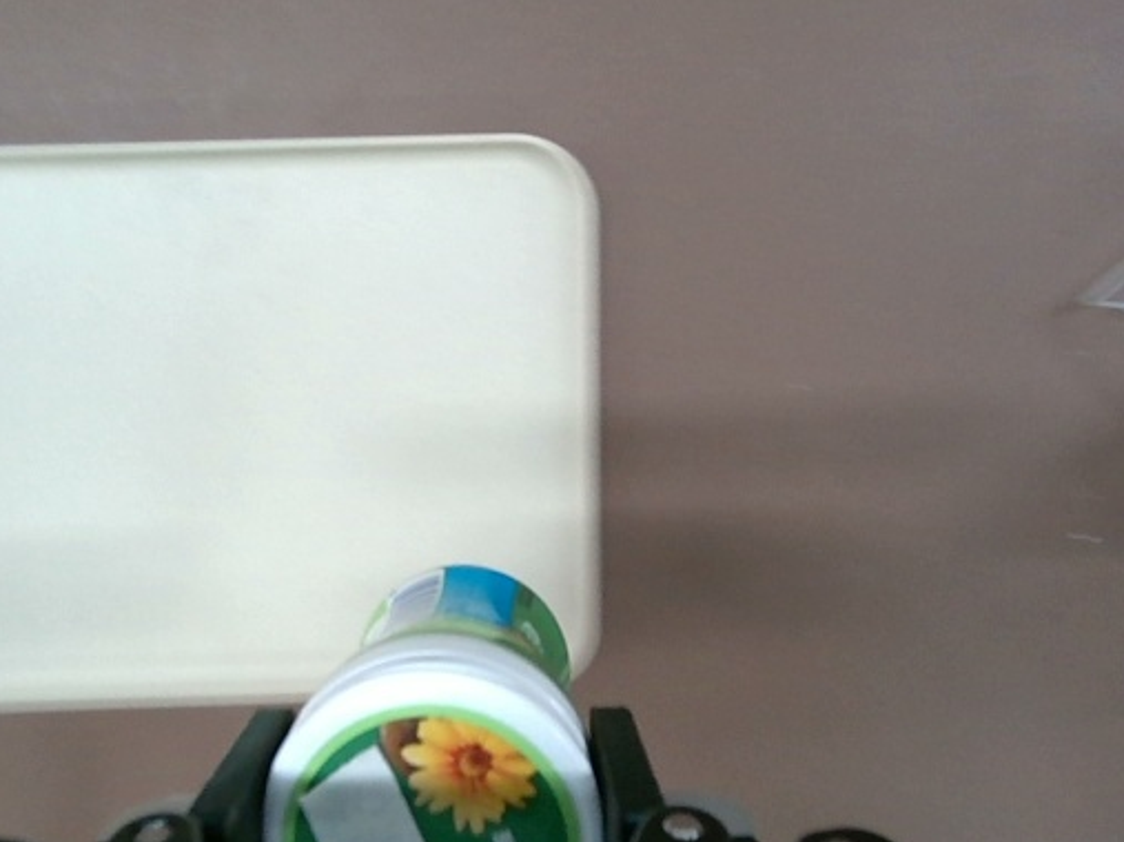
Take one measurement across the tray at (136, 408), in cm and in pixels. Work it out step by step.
Real size ≈ 27.7 cm
Edge pixels: (183, 145), (195, 701)
Size in the image = √((195 - 183)² + (701 - 145)²) = 556 px
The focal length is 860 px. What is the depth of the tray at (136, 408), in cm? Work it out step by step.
Distance from the camera = focal length × real size / size in the image = 860 × 27.7 / 556 = 42.8 cm
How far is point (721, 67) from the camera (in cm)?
38.3
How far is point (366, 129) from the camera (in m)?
0.384
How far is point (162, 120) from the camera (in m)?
0.380
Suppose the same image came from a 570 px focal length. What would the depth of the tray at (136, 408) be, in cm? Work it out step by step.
Distance from the camera = focal length × real size / size in the image = 570 × 27.7 / 556 = 28.4 cm
